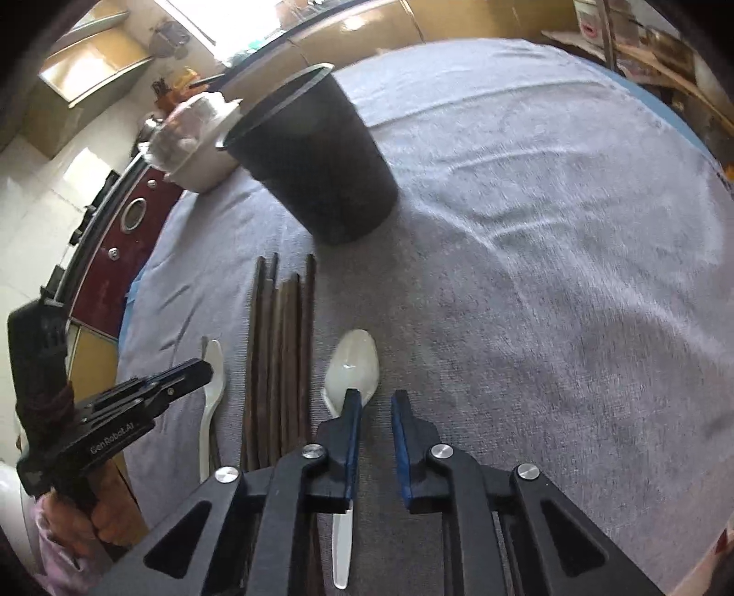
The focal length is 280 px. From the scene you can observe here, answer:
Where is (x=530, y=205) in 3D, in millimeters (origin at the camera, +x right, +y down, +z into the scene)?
(93, -70, 137)

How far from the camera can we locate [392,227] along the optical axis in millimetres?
175

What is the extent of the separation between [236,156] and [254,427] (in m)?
0.161

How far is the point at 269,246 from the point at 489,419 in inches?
8.36

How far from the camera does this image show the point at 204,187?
37.7cm

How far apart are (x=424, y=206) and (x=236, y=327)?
0.551 ft

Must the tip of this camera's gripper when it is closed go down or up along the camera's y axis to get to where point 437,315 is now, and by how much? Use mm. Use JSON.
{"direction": "up", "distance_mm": 40}

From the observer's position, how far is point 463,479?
63 millimetres

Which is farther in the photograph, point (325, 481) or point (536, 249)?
point (536, 249)

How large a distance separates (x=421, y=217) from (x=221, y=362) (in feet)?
0.601

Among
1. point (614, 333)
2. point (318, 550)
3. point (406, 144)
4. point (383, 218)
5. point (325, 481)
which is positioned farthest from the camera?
point (406, 144)

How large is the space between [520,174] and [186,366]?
0.868 feet

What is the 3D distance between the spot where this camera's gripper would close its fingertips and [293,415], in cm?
5.5

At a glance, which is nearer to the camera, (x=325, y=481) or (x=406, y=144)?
(x=325, y=481)

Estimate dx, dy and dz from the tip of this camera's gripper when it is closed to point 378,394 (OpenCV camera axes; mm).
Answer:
(2, -1, 9)

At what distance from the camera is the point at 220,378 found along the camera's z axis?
19.4 centimetres

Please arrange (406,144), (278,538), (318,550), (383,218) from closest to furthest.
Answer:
(278,538) < (318,550) < (383,218) < (406,144)

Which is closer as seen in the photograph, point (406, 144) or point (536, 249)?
point (536, 249)

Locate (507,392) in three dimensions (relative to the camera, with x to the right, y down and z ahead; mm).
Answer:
(60, 31, 112)

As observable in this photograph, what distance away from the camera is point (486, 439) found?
0.357ft

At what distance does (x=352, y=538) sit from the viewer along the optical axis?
114 mm

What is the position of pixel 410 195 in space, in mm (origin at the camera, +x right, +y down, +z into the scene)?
(27, -88, 178)

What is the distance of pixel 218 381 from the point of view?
0.635 ft

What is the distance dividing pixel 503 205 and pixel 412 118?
0.154m

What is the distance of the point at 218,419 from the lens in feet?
0.602

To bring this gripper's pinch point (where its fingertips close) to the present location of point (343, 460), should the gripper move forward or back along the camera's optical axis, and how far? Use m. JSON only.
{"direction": "back", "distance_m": 0.051}

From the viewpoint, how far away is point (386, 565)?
0.101 metres
